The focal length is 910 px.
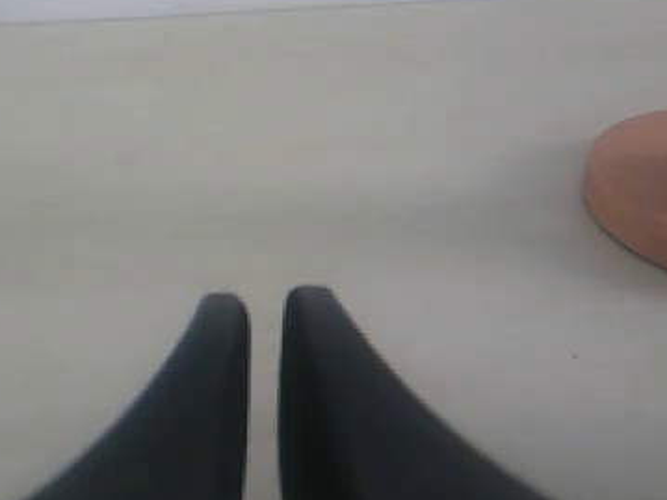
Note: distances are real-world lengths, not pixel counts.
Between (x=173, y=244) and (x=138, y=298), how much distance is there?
1.64 inches

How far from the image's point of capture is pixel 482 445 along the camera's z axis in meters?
0.35

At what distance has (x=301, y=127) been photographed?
53.2 centimetres

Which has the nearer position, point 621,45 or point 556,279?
point 556,279

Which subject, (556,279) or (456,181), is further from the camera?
(456,181)

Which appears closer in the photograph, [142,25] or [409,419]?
[409,419]

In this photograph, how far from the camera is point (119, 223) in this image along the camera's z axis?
457mm

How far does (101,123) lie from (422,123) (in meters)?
0.19

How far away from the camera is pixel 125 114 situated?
1.797 feet

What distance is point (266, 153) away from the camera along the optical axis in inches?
20.09

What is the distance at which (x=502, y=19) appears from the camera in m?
0.65

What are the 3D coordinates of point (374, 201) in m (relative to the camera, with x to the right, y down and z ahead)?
(0.021, -0.025, 0.471)

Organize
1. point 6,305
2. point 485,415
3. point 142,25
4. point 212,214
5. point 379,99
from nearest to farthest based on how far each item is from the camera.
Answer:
point 485,415 → point 6,305 → point 212,214 → point 379,99 → point 142,25

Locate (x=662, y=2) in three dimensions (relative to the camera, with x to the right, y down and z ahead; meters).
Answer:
(0.237, -0.179, 0.670)

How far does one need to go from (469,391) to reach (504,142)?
0.631 ft

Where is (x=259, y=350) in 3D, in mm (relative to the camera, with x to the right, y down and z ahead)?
(-31, 41, 385)

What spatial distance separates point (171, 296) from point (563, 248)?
183 millimetres

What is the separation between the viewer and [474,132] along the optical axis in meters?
0.52

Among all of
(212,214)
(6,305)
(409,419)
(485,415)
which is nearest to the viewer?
(409,419)

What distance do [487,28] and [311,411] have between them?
58.6 cm

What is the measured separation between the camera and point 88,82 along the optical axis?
582 mm

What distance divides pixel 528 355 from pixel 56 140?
0.30 m

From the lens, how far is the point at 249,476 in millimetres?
337
